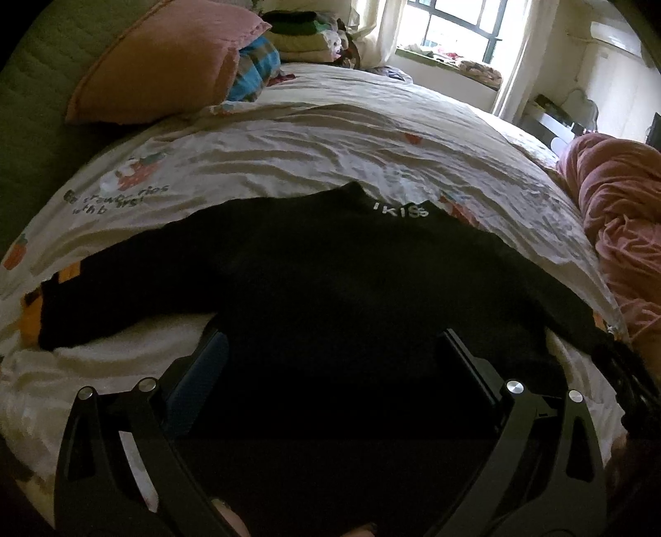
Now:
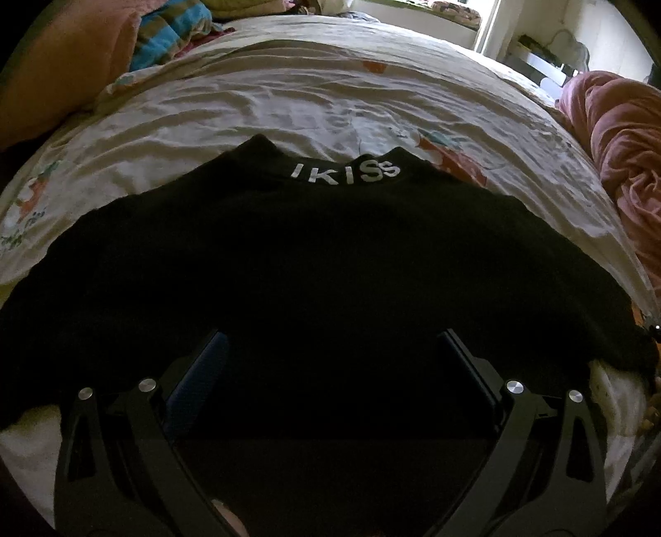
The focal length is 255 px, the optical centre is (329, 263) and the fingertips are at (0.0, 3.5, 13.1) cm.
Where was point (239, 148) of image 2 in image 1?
[344, 187]
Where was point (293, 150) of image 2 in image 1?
[370, 194]
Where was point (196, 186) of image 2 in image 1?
[320, 203]
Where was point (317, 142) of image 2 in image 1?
[382, 191]
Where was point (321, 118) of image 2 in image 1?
[381, 175]
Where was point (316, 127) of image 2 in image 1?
[379, 181]
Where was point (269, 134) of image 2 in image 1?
[354, 181]
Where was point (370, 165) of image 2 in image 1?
[413, 208]
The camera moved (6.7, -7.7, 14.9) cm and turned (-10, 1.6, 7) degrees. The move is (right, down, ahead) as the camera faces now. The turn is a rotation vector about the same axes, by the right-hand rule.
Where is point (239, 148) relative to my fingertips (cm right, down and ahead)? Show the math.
Match in image 1: (344, 187)
Lens distortion: too large to triangulate
Depth by eye ≈ 18.2 cm
Right of the camera ≈ -7.3 cm
Down from the camera ≈ -9.3 cm
From the fingertips = (right, down, depth) − fingertips = (-7.3, -9.3, 18.2) − (0.0, 3.5, 13.1) = (-7.3, -12.8, 5.1) cm
Between the fingers? no
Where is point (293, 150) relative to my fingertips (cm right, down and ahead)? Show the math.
Match in image 1: (370, 194)
Lens distortion: too large to triangulate
Depth by eye ≈ 21.2 cm
Right of the camera ≈ -3.3 cm
Down from the camera ≈ -10.1 cm
From the fingertips = (right, down, depth) − fingertips = (-3.3, -10.1, 21.2) − (0.0, 3.5, 13.1) = (-3.3, -13.6, 8.1) cm
Between the fingers? no
